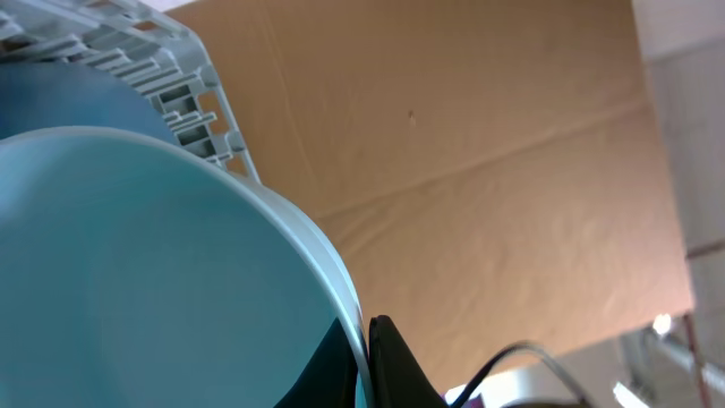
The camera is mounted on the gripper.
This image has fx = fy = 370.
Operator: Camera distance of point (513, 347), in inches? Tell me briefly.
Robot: From the viewpoint of this photo, point (513, 347) is 27.4 inches away.
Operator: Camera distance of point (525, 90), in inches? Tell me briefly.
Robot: From the viewpoint of this photo, point (525, 90) is 25.6 inches away.
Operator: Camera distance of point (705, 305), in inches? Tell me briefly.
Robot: From the viewpoint of this photo, point (705, 305) is 83.8 inches away.
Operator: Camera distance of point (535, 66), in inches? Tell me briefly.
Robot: From the viewpoint of this photo, point (535, 66) is 25.4 inches away.
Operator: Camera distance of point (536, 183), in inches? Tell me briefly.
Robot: From the viewpoint of this photo, point (536, 183) is 26.5 inches away.
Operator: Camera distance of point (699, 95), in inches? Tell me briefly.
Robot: From the viewpoint of this photo, point (699, 95) is 77.2 inches away.
